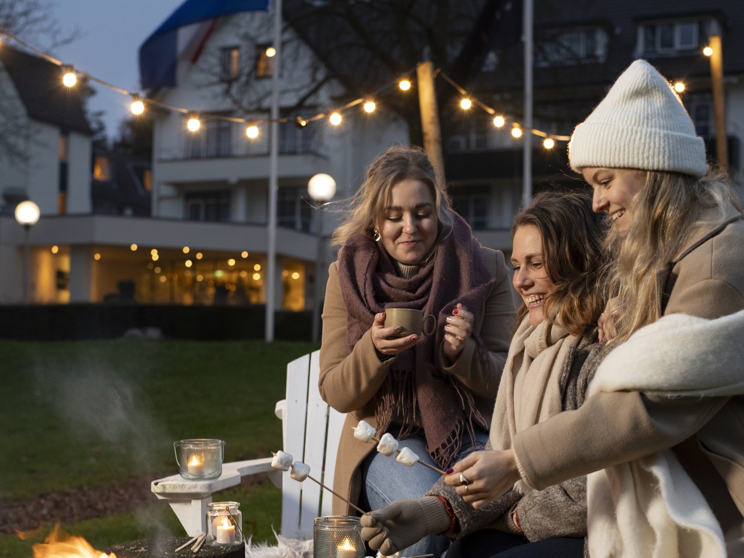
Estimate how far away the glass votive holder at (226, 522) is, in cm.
299.4
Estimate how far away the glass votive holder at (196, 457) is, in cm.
335.7
